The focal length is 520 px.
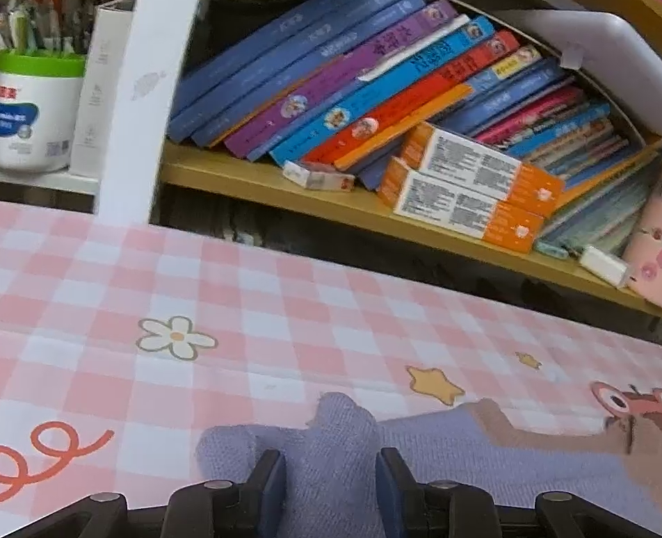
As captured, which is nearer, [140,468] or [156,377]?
[140,468]

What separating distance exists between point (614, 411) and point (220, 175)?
0.334m

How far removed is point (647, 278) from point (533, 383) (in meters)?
0.292

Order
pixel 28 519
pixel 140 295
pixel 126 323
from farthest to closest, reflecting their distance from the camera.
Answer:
pixel 140 295 > pixel 126 323 > pixel 28 519

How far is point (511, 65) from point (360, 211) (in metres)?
0.215

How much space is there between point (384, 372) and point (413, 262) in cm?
21.2

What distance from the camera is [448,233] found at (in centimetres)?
43.1

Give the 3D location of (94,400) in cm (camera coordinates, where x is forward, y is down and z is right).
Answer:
(18.4, 5.0, -9.3)

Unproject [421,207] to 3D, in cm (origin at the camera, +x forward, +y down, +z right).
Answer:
(42.6, -5.2, 7.4)

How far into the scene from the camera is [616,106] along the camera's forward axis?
46.5 centimetres

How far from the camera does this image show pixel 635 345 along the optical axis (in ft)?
1.544

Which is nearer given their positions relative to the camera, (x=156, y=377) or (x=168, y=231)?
(x=156, y=377)

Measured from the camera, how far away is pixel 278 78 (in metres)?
0.416

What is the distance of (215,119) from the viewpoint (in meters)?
0.419

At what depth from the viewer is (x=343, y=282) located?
366mm

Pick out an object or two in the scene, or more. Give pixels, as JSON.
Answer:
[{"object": "knit sweater", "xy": [332, 441]}]

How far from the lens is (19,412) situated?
16.3 cm

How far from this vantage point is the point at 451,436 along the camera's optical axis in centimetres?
19.7
